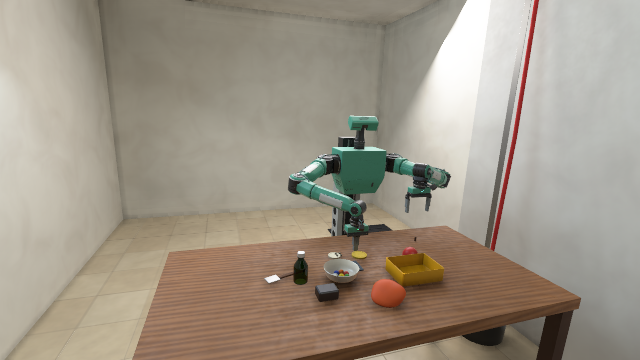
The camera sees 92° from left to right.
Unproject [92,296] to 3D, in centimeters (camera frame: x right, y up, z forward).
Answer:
(-178.6, -91.4, 243.9)

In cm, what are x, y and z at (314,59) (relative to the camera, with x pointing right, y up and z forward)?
(-7.6, 167.6, 432.2)

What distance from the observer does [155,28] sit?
3.689 m

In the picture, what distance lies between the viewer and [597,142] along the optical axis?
1698 mm

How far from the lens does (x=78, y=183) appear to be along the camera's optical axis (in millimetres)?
2839

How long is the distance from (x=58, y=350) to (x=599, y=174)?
3312 mm

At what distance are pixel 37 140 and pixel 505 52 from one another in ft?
11.198

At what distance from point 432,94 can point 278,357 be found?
338.8 cm

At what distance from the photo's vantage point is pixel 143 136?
390.6 cm

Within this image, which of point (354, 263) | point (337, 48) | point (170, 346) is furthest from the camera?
point (337, 48)

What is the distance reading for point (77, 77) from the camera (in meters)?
2.901

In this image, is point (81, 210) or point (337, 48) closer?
point (81, 210)

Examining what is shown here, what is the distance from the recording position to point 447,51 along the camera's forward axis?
130.77 inches

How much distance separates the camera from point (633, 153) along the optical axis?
1.551 metres

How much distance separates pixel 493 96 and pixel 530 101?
310mm

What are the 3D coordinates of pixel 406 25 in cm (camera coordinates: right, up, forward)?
(112.0, 200.0, 402.3)

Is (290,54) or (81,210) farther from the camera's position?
(290,54)

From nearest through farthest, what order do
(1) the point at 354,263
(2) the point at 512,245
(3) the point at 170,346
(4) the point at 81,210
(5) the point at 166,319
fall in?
1. (3) the point at 170,346
2. (5) the point at 166,319
3. (1) the point at 354,263
4. (2) the point at 512,245
5. (4) the point at 81,210

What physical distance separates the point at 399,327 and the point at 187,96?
3.841 meters

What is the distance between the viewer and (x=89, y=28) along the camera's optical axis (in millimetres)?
3216

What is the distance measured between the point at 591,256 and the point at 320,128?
342.0 centimetres

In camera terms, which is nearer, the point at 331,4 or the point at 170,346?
the point at 170,346

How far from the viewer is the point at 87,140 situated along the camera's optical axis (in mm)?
3065
